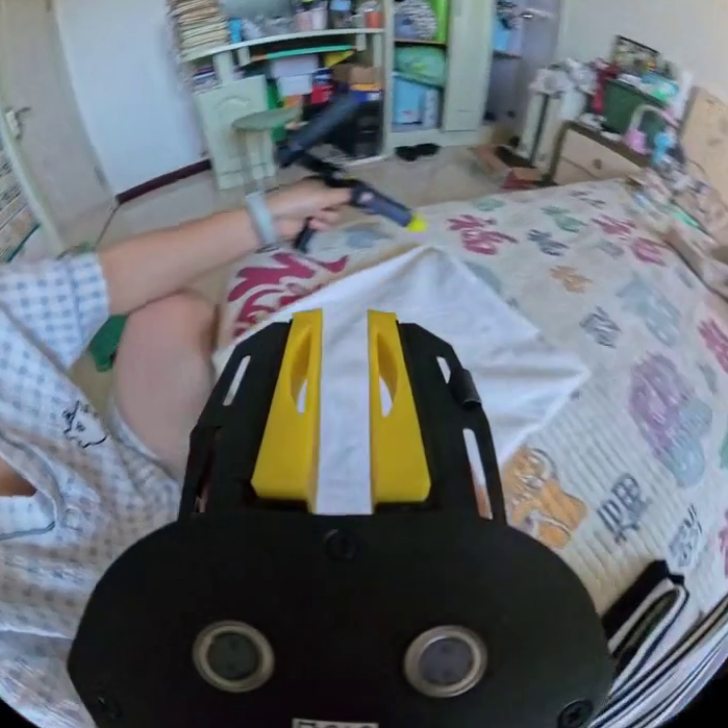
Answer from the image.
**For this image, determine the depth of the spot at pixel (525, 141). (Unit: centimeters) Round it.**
146

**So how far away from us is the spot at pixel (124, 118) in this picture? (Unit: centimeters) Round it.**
114

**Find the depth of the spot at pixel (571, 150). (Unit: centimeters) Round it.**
116

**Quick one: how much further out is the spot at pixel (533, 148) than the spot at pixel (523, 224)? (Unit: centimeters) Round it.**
92

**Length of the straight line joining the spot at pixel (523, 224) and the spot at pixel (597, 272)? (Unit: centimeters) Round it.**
18

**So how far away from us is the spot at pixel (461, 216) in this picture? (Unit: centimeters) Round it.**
51

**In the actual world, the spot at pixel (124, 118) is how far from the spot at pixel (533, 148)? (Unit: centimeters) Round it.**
291

